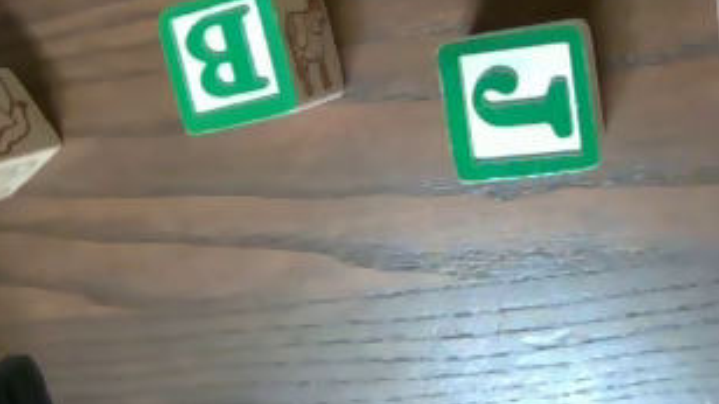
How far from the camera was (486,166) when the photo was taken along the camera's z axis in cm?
15.8

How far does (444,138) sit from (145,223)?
0.309 feet

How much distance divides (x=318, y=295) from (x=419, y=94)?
63mm

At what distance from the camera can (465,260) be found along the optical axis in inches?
7.76

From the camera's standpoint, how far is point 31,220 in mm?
242

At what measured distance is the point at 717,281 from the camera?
0.579ft

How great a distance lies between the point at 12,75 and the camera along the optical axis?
0.229 meters

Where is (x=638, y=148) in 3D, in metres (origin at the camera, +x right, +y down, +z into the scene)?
(0.066, -0.013, 0.175)

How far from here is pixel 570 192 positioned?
183 millimetres

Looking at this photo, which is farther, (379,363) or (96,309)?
(96,309)

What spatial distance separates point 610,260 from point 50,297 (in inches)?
6.70

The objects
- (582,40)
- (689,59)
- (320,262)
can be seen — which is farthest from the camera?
(320,262)

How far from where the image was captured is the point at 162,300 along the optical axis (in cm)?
23.3

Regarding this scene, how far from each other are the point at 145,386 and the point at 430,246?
0.104m

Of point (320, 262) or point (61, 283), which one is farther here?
point (61, 283)

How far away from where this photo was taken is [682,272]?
179 mm

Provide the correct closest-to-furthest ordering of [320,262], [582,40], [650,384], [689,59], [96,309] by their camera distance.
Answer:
1. [582,40]
2. [689,59]
3. [650,384]
4. [320,262]
5. [96,309]

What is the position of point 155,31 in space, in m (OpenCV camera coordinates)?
(-0.056, -0.048, 0.211)

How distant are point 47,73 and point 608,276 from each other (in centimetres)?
16.8

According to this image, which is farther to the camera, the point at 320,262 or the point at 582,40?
the point at 320,262

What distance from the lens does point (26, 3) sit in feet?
0.734

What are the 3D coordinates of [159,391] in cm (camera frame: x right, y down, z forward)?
(-6.0, 5.7, 24.1)
